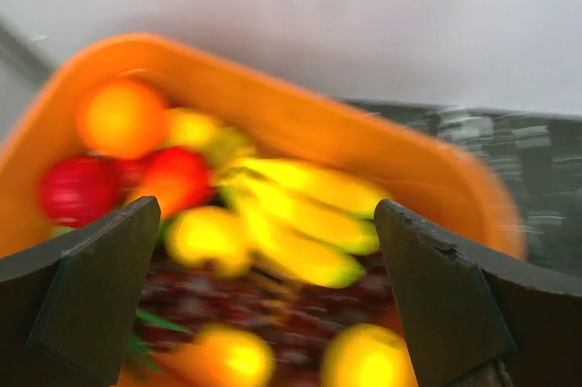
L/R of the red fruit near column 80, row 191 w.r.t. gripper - left
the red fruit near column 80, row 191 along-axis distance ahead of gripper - 10.4 centimeters
